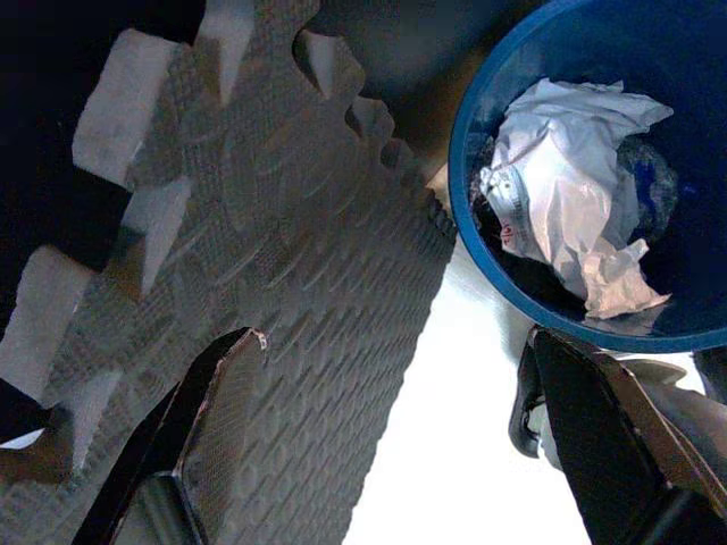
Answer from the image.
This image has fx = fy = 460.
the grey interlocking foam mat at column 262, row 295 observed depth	171 mm.
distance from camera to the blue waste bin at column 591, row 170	444 mm.
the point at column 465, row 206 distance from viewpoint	359 mm.
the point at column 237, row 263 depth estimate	150 mm.
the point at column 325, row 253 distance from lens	207 mm.
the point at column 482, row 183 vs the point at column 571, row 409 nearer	The point at column 571, row 409.
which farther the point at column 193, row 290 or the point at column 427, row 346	The point at column 427, row 346.
